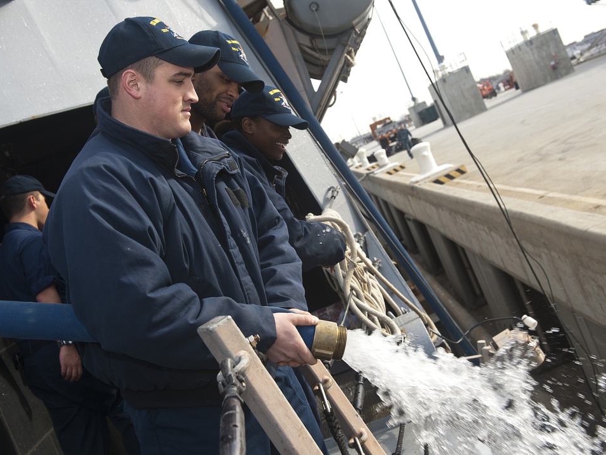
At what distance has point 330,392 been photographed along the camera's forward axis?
186 cm

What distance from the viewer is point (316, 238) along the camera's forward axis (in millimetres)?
2666

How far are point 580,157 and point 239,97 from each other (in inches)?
173

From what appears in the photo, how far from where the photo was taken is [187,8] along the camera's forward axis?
12.7ft

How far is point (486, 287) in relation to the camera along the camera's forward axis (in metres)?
6.86

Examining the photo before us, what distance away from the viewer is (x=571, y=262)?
12.4ft

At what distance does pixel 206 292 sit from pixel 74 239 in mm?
429

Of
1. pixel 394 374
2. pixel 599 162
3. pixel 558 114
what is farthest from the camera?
pixel 558 114

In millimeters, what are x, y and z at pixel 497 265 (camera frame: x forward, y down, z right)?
(5446, 383, 1966)

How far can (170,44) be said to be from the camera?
170 centimetres

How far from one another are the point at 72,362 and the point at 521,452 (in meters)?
2.14

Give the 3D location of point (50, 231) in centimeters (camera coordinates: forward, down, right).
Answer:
(154, 1, -72)

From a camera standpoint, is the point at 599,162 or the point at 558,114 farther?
the point at 558,114

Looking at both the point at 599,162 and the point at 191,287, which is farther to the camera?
the point at 599,162

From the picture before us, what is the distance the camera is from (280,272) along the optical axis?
192cm

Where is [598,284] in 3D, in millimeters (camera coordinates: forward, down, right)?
(3516, 372, 1925)

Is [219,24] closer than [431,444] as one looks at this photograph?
No

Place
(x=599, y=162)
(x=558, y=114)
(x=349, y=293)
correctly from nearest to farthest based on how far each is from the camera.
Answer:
(x=349, y=293) < (x=599, y=162) < (x=558, y=114)

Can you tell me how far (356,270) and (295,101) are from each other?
1725 mm

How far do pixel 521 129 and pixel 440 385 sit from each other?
9.76 m

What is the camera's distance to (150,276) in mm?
1416

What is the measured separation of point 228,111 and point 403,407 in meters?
1.59

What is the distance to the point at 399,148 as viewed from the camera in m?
26.5
